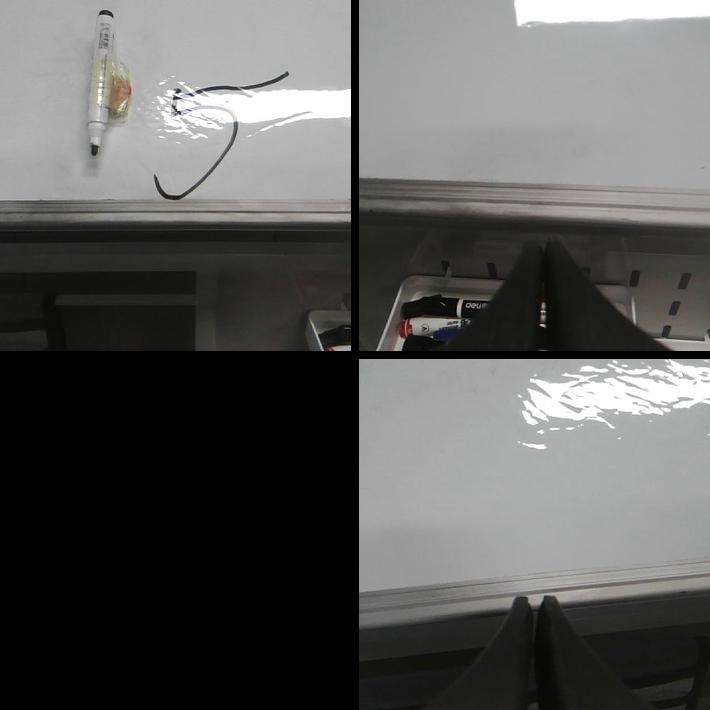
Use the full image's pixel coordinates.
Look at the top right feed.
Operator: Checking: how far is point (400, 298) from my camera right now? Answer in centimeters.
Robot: That's 30.9 centimeters.
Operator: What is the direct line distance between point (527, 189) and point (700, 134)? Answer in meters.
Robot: Approximately 0.103 meters.
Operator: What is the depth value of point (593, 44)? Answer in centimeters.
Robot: Maybe 20.6 centimeters.
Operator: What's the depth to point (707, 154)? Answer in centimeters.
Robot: It's 19.9 centimeters away.
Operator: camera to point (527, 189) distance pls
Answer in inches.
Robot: It's roughly 8.2 inches from the lens.
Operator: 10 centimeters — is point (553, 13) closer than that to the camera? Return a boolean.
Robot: false
